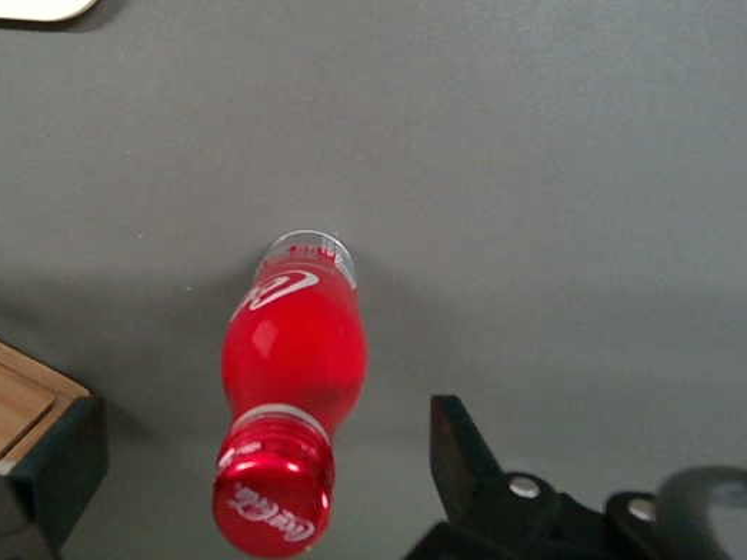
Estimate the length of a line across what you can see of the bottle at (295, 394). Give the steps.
Real size ≈ 4.2 cm
Endpoints: (225, 390), (356, 398)
Apparent size = √((356 − 225)² + (398 − 390)²) = 131 px
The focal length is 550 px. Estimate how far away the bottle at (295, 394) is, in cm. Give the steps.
Distance = focal length × real size ÷ apparent size = 550 × 4.2 ÷ 131 = 17.6 cm
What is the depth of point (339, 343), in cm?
18.0
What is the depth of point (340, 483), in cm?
32.2
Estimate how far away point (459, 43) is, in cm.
27.8
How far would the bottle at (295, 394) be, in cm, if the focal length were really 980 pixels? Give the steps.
Distance = focal length × real size ÷ apparent size = 980 × 4.2 ÷ 131 = 31.4 cm
